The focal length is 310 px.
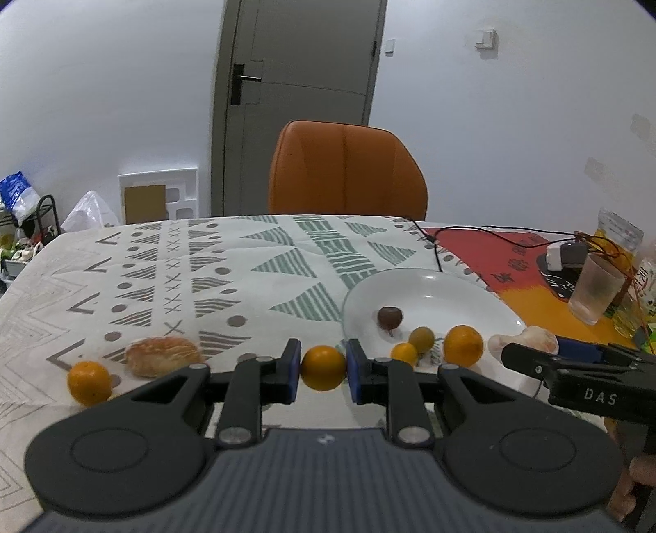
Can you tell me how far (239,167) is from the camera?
1.546m

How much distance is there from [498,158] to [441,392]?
1.051 metres

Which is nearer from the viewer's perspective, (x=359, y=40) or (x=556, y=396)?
(x=556, y=396)

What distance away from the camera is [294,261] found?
390 millimetres

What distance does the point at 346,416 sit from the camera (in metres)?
0.214

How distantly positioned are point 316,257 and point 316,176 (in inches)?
15.71

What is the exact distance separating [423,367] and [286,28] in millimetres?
1684

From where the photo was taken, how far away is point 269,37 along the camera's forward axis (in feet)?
3.943

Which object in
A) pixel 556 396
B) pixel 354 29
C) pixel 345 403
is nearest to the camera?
pixel 556 396

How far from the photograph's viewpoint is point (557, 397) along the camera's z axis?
0.411ft

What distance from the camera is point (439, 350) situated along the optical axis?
283 millimetres

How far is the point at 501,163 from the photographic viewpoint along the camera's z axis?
862 millimetres

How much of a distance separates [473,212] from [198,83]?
1415mm

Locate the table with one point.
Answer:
(254, 262)

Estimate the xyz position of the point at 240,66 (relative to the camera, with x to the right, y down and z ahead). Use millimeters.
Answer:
(-431, -1058, 1247)

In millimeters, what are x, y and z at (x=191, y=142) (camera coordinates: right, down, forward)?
(-703, -687, 1383)

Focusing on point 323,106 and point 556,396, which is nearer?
point 556,396

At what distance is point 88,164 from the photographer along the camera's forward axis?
1200mm
